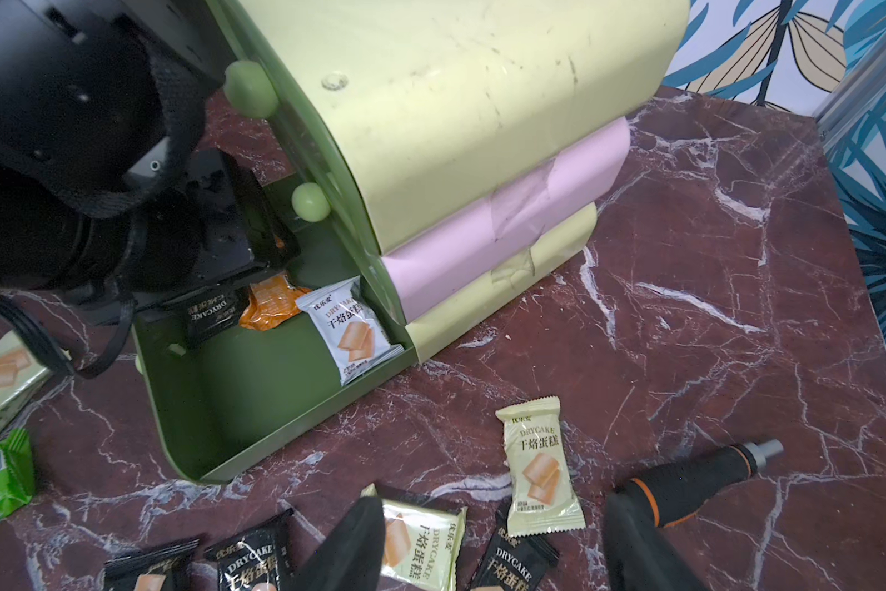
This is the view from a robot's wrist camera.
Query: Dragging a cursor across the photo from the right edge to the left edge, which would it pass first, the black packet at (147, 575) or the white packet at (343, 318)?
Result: the white packet
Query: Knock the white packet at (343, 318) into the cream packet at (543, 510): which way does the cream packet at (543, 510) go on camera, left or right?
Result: right
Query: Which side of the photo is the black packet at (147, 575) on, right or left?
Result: left
